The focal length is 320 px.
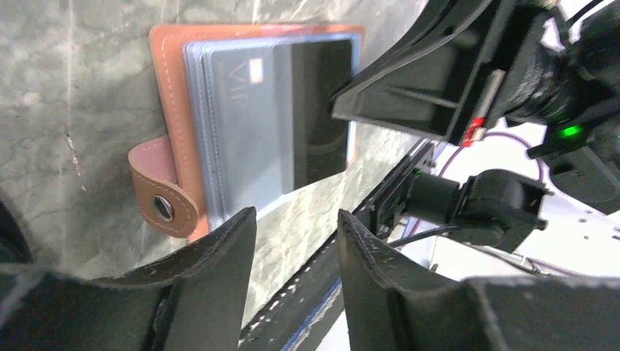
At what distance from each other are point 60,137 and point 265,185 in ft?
0.317

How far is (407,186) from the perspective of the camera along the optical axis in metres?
0.401

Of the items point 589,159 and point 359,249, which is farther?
point 589,159

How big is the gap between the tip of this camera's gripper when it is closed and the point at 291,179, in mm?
51

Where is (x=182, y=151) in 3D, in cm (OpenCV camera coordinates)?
(-5.4, -1.1, 13.5)

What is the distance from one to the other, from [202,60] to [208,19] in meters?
0.023

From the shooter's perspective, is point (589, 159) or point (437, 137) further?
point (589, 159)

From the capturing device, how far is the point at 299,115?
0.604 ft

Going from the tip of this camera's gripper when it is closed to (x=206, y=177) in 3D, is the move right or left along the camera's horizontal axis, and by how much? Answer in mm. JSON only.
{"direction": "left", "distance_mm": 41}

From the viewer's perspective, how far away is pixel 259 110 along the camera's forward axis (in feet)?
0.522

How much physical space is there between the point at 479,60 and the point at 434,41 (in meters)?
0.030

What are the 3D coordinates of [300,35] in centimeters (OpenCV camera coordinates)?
(-0.5, -7.9, 17.5)

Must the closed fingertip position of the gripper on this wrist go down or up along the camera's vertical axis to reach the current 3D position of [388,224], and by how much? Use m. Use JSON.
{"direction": "down", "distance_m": 0.041}

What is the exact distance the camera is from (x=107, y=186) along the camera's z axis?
11.8cm

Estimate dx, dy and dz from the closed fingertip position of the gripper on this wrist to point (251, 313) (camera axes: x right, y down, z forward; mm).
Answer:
(-34, 78, 71)

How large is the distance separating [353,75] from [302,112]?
55 millimetres

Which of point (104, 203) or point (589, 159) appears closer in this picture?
point (104, 203)

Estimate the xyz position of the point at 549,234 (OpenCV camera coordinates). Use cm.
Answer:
(25.3, 6.0, 32.9)

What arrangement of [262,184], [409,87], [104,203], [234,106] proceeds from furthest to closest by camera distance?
[409,87], [262,184], [234,106], [104,203]

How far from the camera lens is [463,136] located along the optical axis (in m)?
0.198

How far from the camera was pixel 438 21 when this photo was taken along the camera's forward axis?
0.643 feet

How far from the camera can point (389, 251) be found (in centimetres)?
9.4

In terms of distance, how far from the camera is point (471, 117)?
0.194m

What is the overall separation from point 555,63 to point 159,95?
0.812ft

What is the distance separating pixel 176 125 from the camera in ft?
0.428

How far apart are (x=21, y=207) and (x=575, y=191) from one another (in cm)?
34.1

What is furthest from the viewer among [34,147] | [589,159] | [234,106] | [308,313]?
[308,313]
